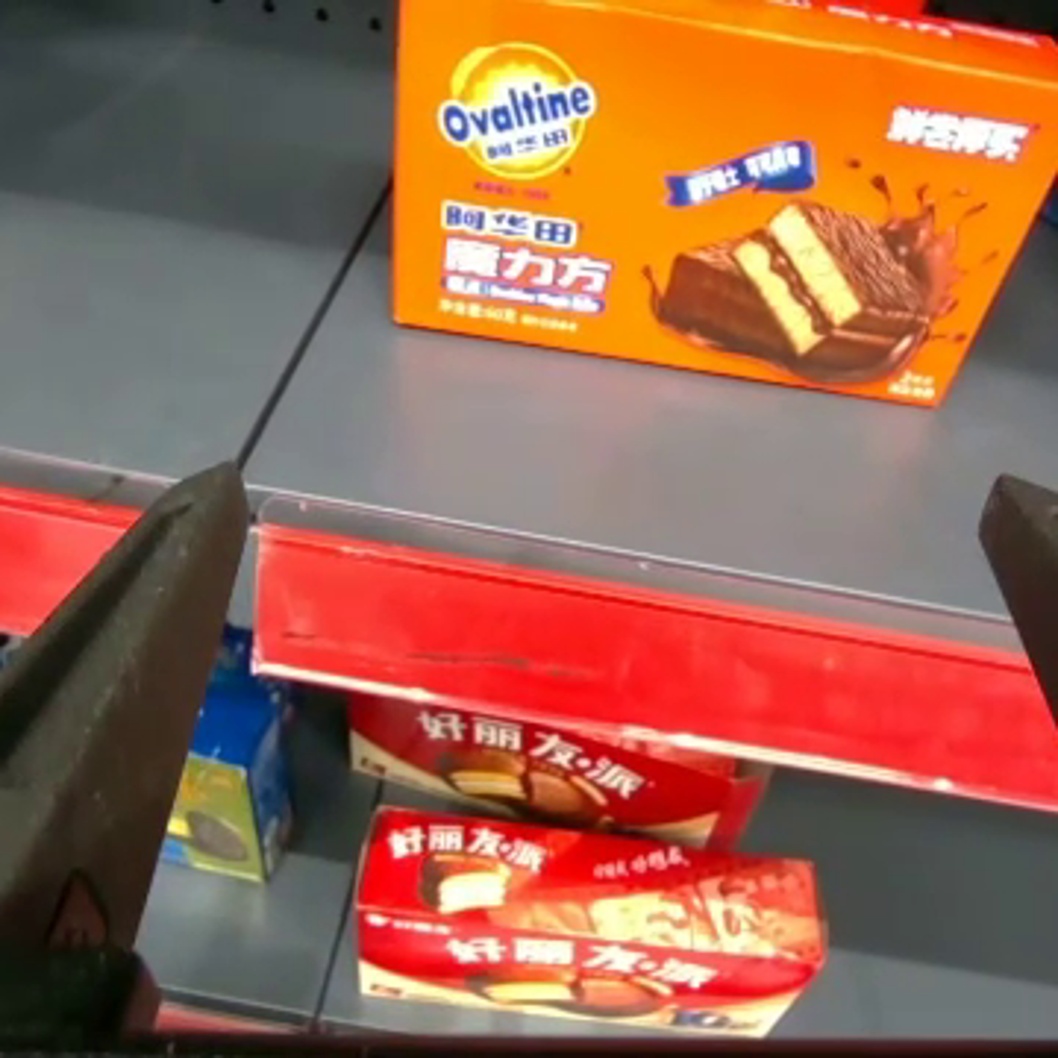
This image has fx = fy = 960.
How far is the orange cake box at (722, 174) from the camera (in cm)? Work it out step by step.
Actual size ≈ 17.8 cm
Edge pixels: (397, 123), (1030, 223)
Size in pixels = √((1030 − 397)² + (223 − 123)²) = 641 px
Distance = focal length × actual size ÷ size in pixels = 960 × 17.8 ÷ 641 = 26.7 cm
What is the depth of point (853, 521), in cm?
27.0
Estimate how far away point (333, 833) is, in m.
0.637
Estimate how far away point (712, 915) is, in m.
0.525
